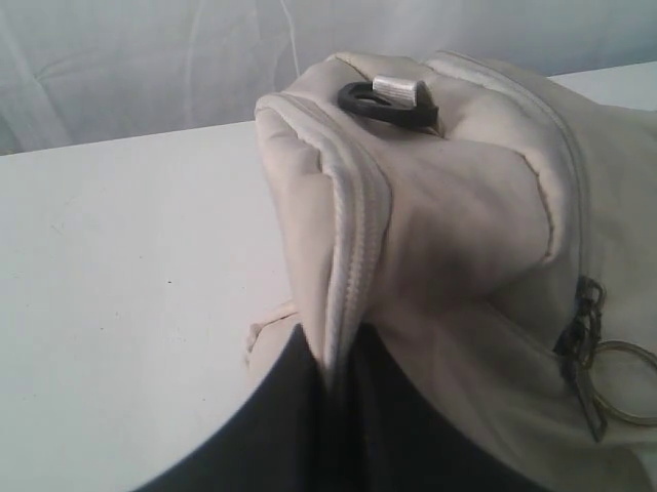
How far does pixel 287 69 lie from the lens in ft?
2.200

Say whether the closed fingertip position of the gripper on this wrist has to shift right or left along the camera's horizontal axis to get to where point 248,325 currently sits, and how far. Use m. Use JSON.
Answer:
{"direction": "left", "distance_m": 0.063}

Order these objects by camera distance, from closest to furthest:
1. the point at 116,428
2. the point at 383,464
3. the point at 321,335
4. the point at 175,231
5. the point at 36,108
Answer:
the point at 383,464 → the point at 321,335 → the point at 116,428 → the point at 175,231 → the point at 36,108

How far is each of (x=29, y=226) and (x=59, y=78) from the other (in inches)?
8.02

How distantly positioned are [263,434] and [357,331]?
38 millimetres

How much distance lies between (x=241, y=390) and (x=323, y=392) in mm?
291

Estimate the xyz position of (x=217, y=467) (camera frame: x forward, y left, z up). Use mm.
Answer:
(64, 14, -31)

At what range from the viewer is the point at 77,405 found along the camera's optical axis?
14.05 inches

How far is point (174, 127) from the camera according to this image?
689 mm

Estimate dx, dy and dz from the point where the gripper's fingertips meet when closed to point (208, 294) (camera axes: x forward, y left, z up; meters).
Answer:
(0.306, 0.101, -0.029)

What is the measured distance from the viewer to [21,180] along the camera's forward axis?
0.582 meters

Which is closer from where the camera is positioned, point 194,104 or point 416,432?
point 416,432

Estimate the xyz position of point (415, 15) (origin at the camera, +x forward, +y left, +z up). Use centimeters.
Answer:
(65.8, -11.4, 26.8)

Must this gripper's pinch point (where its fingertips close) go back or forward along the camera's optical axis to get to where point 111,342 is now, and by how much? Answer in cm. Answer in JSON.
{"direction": "forward", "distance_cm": 27.4}

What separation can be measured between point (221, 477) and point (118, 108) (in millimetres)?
670

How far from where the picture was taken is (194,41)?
62.4cm

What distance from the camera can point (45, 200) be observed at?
0.551 m

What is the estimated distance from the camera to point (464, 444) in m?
0.070

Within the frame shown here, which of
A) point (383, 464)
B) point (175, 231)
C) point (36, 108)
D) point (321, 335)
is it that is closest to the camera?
point (383, 464)

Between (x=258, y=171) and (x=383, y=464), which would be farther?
(x=258, y=171)

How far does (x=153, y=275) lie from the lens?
44.8cm

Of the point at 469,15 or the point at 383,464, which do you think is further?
the point at 469,15

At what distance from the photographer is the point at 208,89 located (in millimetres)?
666

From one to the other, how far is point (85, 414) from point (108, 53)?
43.4cm

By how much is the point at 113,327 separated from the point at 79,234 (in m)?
0.139

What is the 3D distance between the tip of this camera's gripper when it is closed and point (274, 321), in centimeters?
28.1

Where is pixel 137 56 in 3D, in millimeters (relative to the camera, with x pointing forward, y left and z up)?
(620, 231, 203)
